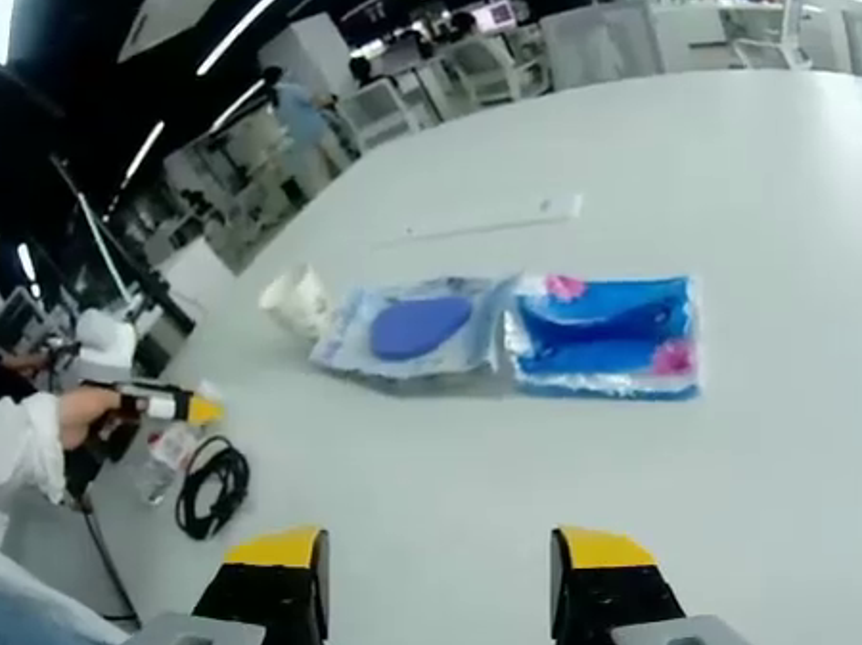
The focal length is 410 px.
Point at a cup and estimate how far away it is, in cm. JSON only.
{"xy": [295, 303], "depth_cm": 39.1}
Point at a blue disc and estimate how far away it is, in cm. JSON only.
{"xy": [410, 328], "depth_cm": 36.4}
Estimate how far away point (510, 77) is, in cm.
221.7
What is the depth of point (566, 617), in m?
0.07
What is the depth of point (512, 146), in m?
0.62
